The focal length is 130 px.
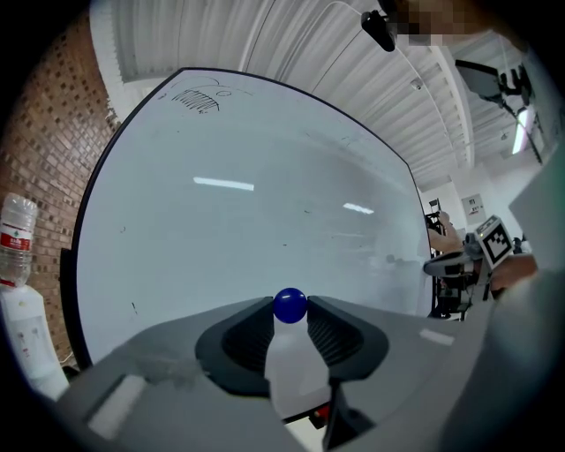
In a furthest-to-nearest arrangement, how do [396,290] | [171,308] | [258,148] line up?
1. [396,290]
2. [258,148]
3. [171,308]

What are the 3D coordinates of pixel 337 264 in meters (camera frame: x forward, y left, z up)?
(0.224, -0.096, -0.067)

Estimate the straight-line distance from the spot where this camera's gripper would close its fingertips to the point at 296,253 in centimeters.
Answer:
8.8

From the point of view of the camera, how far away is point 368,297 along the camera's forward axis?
23.8 cm

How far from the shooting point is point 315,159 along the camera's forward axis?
0.861 ft

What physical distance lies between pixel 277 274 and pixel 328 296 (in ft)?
0.329

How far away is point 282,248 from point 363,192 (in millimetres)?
264

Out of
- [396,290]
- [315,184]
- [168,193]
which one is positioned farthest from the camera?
[396,290]

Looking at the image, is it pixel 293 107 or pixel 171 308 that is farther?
pixel 293 107

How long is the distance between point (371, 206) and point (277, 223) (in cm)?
26.5

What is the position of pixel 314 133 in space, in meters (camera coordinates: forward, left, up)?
(0.286, -0.077, 0.231)

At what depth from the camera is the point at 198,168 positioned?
16.4 centimetres

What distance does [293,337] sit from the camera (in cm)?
16.4

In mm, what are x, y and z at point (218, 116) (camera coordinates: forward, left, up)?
(194, 123, 210)

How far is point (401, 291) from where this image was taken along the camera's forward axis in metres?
0.294

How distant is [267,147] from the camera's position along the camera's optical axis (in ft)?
0.721

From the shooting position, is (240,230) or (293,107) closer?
(240,230)

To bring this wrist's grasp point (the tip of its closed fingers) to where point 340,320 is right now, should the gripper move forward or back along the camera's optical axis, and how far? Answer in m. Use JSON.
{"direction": "back", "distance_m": 0.049}

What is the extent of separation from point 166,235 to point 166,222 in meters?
0.017

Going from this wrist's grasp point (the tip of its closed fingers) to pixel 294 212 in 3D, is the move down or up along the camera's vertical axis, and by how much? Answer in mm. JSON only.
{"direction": "up", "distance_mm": 77}

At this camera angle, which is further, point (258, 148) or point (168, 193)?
point (258, 148)

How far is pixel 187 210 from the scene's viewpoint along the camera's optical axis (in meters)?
0.149

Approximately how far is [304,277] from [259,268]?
0.231 feet

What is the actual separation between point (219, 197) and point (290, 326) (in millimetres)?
210

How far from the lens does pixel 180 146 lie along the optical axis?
15.7 centimetres

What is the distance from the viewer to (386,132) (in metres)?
1.139

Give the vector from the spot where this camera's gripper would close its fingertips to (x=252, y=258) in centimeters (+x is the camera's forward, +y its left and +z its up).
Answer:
(6.1, 4.8, 1.2)
